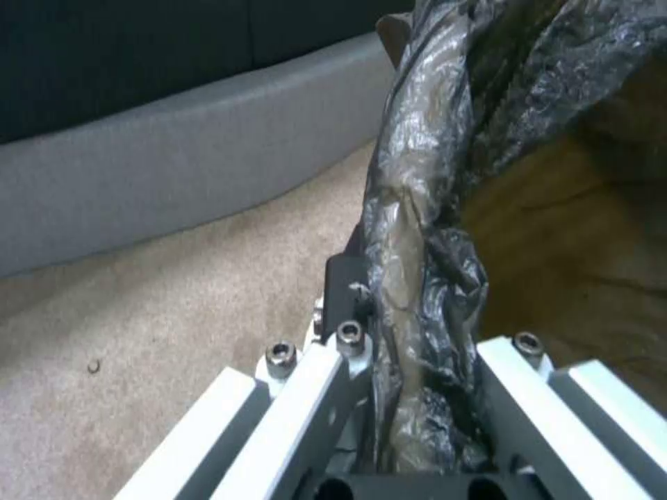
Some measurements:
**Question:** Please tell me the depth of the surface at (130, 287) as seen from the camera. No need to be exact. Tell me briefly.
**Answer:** 0.49 meters or so.

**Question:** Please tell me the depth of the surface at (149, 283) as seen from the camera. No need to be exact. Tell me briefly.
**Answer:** 0.50 meters or so.

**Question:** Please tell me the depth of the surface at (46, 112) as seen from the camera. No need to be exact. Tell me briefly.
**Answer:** 0.39 meters or so.

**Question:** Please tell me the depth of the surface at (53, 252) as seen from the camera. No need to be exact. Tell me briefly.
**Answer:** 0.48 meters or so.

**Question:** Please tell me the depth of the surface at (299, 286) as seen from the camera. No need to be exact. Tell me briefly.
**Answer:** 0.52 meters or so.

